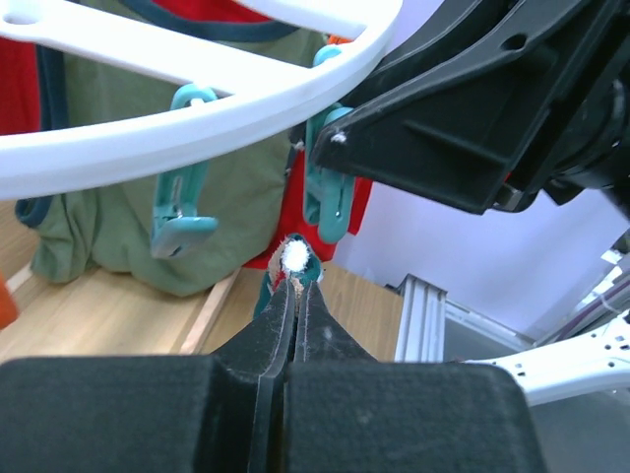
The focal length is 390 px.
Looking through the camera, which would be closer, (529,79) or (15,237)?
(529,79)

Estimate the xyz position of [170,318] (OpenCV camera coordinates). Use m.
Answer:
(-0.210, 0.111, 0.549)

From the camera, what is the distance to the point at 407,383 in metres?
0.032

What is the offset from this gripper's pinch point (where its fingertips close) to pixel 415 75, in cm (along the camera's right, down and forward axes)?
(4.8, -8.8, 1.2)

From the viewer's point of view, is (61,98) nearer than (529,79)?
No

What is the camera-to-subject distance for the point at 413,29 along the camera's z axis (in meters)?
0.562

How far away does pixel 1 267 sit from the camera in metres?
0.522

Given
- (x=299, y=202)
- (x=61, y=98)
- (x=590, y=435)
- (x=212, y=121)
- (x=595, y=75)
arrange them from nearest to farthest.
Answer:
(x=212, y=121) < (x=595, y=75) < (x=61, y=98) < (x=299, y=202) < (x=590, y=435)

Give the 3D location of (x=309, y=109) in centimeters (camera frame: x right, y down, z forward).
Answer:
(-0.3, -4.4, 12.9)

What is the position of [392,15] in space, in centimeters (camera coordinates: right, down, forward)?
(3.1, -9.3, 15.7)

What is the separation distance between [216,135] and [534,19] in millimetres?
118

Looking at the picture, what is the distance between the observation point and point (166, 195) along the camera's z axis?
13.5 cm

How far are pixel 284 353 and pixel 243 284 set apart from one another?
1.894 feet

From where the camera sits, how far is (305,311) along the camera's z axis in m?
0.108

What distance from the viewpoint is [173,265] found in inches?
21.21

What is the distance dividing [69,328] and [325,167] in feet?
1.626

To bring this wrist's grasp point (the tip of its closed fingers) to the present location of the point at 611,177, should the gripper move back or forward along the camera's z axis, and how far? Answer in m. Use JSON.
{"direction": "forward", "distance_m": 0.067}

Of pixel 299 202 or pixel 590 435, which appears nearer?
pixel 299 202

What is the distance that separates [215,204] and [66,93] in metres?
0.196

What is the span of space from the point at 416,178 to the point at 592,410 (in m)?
0.807

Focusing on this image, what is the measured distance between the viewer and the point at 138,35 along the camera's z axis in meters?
0.121

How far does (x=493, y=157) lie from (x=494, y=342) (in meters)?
0.727

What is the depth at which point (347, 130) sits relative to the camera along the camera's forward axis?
13.6cm

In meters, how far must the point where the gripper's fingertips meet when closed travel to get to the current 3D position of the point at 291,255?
0.016

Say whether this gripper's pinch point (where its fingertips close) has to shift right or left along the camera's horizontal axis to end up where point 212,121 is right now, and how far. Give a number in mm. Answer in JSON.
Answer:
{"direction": "left", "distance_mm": 23}

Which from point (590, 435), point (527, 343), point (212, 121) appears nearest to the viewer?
point (212, 121)

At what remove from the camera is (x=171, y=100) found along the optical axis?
411 mm
